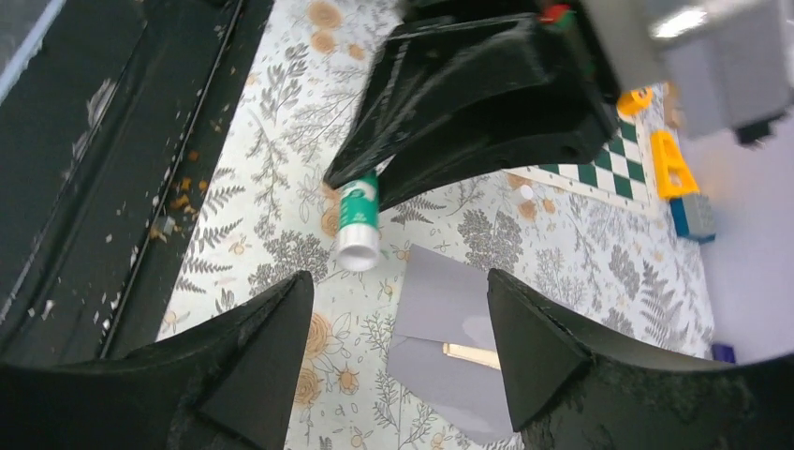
My fingers vs the pale lavender envelope seen at (442, 309): how far apart, left to right? Round it. Reply in plain English.
The side-to-side move that centers the gripper on the pale lavender envelope seen at (442, 309) is 4 centimetres right.
from the fingertips, is the glue stick seen at (357, 238) under 1.6 centimetres away
Return a boolean.
False
Is the pale lavender envelope seen at (442, 309) still farther away than 6.2 centimetres along the line the tool tip is pointing? Return a boolean.
True
